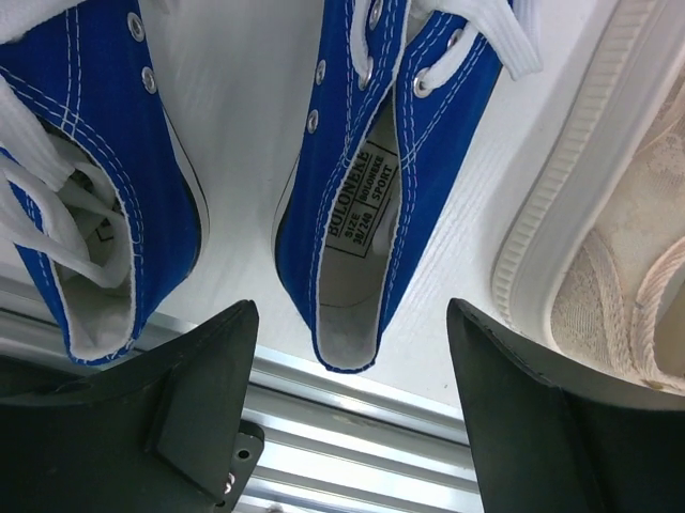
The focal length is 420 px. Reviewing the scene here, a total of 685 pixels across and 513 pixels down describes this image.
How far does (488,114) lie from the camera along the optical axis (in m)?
0.200

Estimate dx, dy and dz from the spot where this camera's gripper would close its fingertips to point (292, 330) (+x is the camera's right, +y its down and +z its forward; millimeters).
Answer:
(-31, 21, 78)

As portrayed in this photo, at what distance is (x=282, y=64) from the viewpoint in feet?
0.589

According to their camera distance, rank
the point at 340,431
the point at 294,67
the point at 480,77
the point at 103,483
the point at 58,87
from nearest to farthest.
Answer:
the point at 103,483, the point at 58,87, the point at 480,77, the point at 294,67, the point at 340,431

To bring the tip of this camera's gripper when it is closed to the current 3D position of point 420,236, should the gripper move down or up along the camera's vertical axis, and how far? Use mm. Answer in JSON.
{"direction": "up", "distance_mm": 27}

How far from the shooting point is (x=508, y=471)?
0.089m

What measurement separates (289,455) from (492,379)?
0.199m

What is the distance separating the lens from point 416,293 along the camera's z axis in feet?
0.753

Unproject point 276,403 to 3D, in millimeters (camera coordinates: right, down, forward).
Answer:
(-42, 86, 244)

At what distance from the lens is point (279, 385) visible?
241 millimetres

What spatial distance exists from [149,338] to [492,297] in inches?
7.39

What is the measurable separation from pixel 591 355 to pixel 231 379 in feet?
0.494

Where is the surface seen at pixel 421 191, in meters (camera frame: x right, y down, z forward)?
(0.025, -0.023, 0.144)

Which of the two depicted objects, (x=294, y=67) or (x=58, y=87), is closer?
(x=58, y=87)

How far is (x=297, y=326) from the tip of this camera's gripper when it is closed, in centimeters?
8.5

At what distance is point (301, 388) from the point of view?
0.797ft

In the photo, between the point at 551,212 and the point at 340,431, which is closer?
the point at 551,212

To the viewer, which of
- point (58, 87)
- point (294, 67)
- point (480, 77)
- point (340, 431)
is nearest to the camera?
point (58, 87)

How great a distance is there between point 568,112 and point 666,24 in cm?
4.8

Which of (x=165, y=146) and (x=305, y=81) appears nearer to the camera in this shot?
(x=165, y=146)

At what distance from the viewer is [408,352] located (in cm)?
24.3

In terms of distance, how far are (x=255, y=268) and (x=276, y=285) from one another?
0.047ft

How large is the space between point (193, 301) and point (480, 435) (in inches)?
6.12

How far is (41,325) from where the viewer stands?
208mm

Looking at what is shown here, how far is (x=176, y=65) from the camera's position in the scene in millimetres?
174

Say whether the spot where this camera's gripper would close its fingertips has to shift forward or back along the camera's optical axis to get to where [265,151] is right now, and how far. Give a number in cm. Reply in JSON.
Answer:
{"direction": "forward", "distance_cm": 4.2}

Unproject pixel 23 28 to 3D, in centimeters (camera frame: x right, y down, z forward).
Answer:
(-7.7, -5.4, 9.8)
